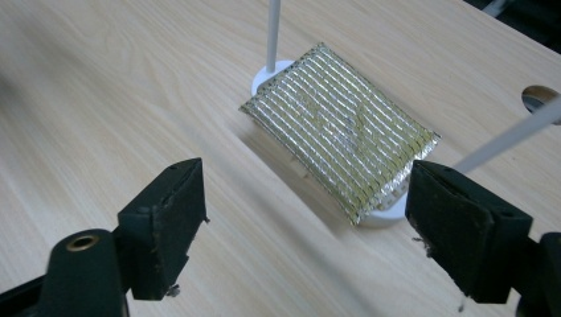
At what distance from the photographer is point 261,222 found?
0.22 m

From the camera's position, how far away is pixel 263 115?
0.22 m

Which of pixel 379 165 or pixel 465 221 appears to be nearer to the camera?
pixel 465 221

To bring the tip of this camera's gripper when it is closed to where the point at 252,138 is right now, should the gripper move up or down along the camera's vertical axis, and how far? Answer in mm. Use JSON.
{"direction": "up", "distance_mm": 24}

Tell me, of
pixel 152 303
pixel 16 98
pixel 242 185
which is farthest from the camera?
pixel 16 98

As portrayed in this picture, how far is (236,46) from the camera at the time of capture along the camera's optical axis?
29.9 cm

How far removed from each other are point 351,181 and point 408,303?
9.4 cm

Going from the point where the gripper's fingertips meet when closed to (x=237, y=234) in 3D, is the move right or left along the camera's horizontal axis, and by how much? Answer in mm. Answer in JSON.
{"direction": "left", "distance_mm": 40}

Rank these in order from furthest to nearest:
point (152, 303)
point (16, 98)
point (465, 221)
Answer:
point (16, 98)
point (152, 303)
point (465, 221)

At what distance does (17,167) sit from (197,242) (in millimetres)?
159

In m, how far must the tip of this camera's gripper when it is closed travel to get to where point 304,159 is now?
0.10

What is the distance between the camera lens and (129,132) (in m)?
0.25

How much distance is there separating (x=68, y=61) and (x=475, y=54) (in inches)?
16.80

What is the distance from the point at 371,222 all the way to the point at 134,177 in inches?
7.46

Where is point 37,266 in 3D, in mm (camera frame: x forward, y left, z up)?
(196, 166, -74)

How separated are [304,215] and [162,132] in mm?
141

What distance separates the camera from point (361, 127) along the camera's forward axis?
8.53 inches

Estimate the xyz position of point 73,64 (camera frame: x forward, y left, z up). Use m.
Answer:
(0.276, 0.200, 0.091)

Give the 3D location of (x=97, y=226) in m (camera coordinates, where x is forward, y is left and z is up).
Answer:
(0.210, 0.134, -0.050)

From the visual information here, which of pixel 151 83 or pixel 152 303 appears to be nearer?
pixel 152 303

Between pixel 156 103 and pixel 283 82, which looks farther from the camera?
pixel 156 103

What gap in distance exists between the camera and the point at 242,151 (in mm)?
245

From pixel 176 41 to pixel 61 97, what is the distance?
0.389ft

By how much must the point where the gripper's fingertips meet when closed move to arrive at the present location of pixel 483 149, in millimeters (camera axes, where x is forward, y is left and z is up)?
(27, -91, 11)

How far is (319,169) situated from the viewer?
0.21 metres

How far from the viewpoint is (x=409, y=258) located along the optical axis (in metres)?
0.21

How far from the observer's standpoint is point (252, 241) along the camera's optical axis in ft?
0.69
